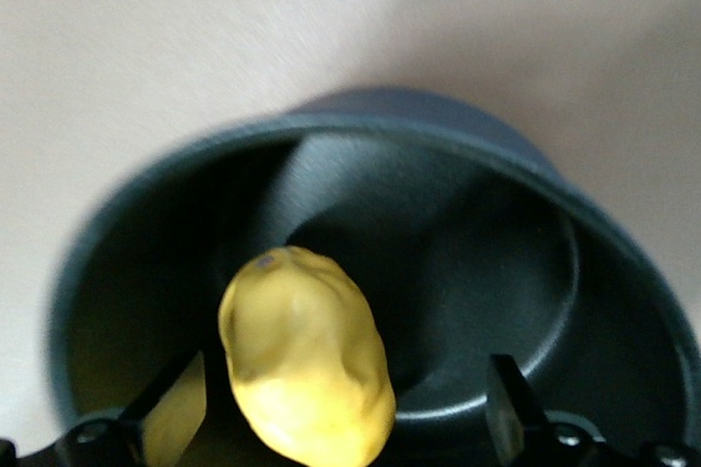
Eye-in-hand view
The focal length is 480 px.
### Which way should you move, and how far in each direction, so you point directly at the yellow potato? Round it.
left by 0.02 metres, then up by 0.02 metres

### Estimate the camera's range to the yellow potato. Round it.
about 0.15 metres

